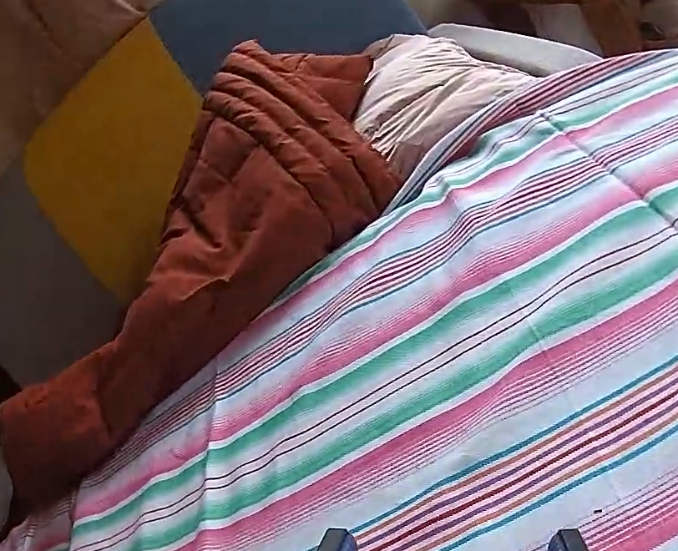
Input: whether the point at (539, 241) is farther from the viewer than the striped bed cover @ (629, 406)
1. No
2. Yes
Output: 2.
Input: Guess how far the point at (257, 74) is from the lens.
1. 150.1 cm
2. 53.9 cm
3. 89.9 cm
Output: 2.
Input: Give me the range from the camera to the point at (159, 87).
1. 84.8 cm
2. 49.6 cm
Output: 1.
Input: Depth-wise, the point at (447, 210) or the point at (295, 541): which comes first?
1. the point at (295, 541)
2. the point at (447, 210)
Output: 1.
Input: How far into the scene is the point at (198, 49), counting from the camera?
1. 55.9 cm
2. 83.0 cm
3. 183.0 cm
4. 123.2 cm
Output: 2.
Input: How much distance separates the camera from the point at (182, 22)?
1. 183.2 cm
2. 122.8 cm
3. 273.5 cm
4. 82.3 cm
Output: 4.
